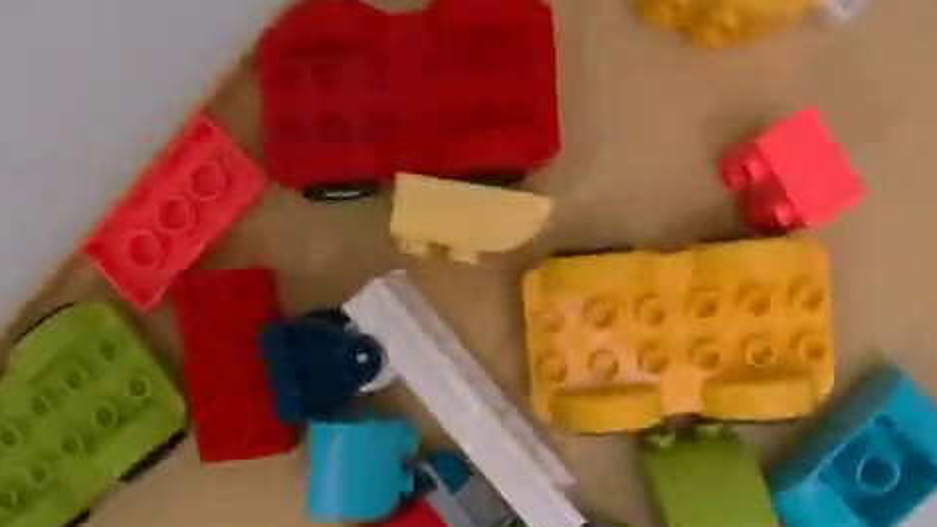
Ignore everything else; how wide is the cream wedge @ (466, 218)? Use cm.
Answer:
I'd put it at 2.5 centimeters.
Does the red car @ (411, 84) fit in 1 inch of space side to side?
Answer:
no
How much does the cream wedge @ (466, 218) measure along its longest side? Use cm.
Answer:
It comes to about 4.5 centimeters.
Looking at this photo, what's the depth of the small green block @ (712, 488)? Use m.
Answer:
0.248 meters or so.
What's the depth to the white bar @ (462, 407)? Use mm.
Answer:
Depth: 237 millimeters.
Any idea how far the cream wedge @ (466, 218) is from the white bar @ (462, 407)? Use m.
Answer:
Close to 0.058 meters.
